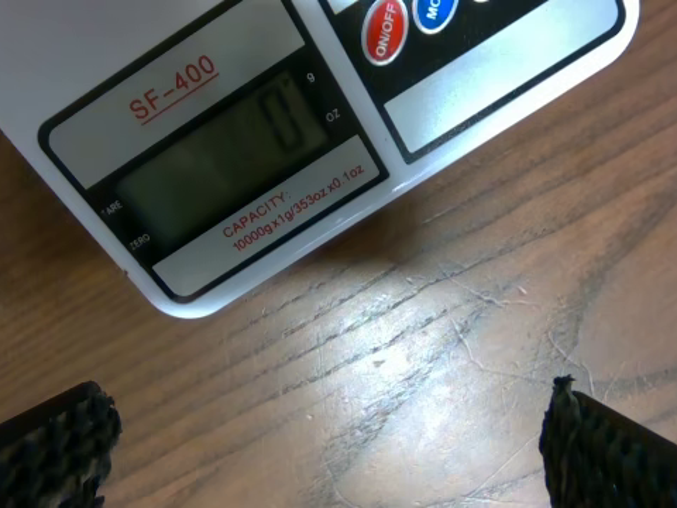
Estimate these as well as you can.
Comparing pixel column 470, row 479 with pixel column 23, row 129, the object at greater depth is pixel column 470, row 479.
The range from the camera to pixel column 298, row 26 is 10.8 centimeters.
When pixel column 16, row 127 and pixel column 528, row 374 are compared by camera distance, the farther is pixel column 528, row 374.
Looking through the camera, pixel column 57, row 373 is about 14.4 centimeters away.
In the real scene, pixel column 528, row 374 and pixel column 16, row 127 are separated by 16.7 centimeters, point to point.
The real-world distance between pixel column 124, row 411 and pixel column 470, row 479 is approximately 12.4 centimeters.
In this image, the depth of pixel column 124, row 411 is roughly 14.9 centimeters.
